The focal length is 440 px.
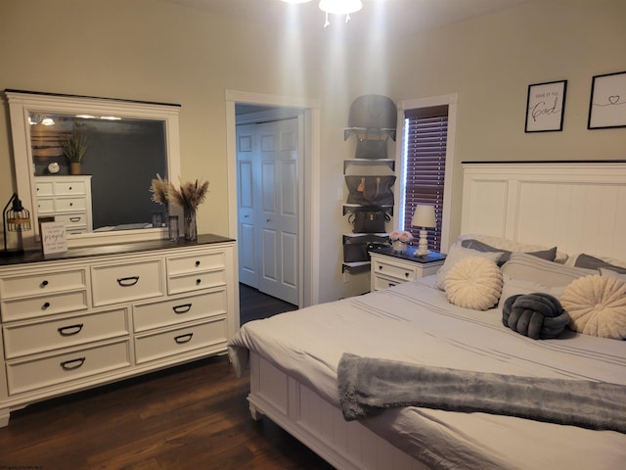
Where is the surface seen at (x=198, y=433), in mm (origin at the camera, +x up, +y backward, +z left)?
(-1129, -2482, 655)

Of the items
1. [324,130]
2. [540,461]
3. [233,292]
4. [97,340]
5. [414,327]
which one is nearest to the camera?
[540,461]

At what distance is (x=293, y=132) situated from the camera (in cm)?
434

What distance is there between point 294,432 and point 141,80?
2608 millimetres

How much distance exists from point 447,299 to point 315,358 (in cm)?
114

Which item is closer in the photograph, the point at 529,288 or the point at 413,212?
the point at 529,288

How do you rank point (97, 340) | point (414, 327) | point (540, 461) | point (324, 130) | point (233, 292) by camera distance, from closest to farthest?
point (540, 461)
point (414, 327)
point (97, 340)
point (233, 292)
point (324, 130)

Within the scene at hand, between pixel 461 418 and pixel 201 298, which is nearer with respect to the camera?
pixel 461 418

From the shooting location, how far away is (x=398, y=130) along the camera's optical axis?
4266mm

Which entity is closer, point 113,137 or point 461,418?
point 461,418

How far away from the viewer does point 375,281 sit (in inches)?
157

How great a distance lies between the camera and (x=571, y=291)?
2.32 meters

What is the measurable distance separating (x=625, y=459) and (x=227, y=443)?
1.85 metres

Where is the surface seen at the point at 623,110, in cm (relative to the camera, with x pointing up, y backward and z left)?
(80, -279, -199)

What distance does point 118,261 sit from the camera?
2818 mm

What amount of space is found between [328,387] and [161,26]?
2810 mm

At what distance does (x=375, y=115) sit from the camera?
4141mm

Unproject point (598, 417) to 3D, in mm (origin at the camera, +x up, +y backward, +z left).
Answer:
(-617, -1474, -965)

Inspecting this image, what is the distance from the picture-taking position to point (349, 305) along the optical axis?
2641 millimetres

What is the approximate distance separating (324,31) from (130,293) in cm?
276

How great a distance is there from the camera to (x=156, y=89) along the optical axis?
3250mm

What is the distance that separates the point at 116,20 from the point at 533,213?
327 cm

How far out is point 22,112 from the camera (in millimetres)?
2748
